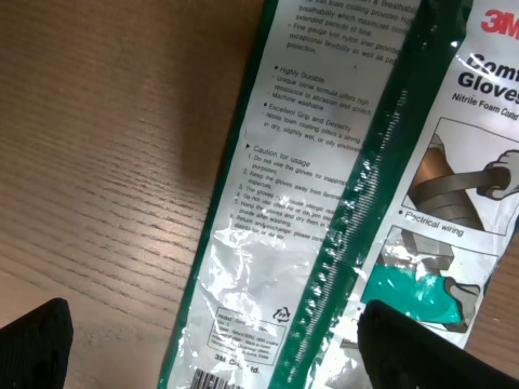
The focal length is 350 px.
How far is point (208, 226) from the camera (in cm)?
16.1
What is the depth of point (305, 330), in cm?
16.5
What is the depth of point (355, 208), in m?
0.150
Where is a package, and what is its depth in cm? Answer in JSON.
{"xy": [388, 162], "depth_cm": 14.3}
